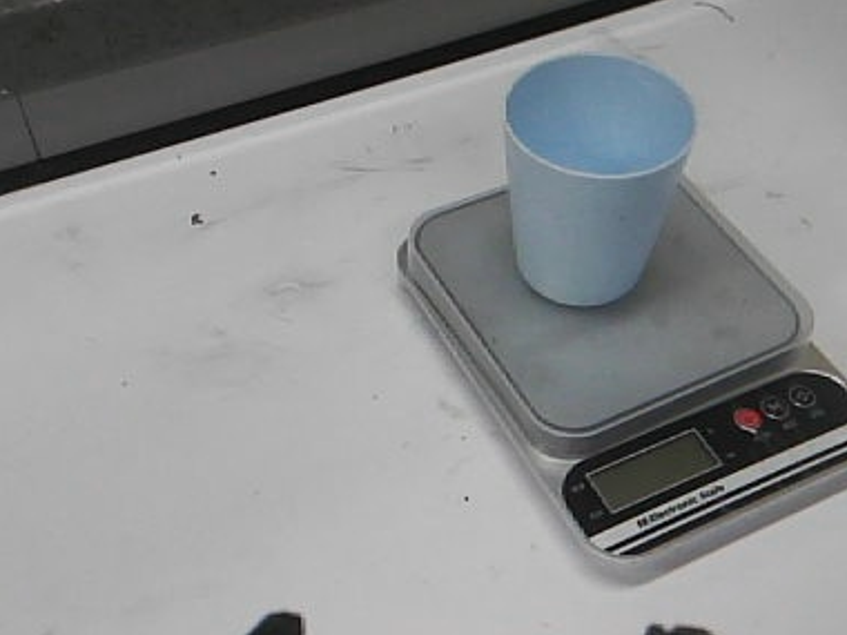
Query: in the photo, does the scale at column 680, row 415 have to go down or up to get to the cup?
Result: up
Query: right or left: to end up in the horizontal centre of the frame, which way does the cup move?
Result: left
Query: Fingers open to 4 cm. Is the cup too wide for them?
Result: Yes
